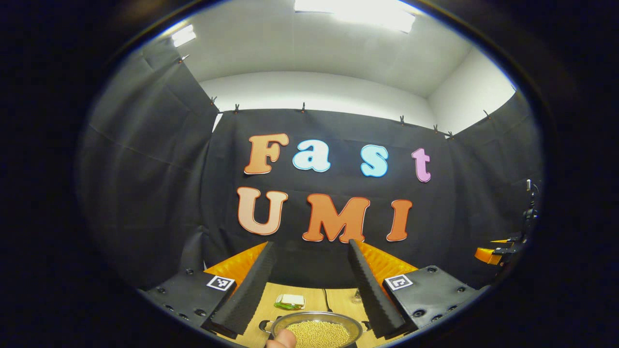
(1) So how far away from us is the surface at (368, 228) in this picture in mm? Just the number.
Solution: 785
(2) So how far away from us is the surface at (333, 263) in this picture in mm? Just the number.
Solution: 757
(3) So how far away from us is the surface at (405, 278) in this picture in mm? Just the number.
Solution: 58
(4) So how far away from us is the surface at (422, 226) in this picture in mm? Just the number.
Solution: 729
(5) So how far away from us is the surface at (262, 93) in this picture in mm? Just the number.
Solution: 1315
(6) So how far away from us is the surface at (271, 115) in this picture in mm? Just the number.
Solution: 1049
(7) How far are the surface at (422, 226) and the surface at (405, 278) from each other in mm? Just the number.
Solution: 975
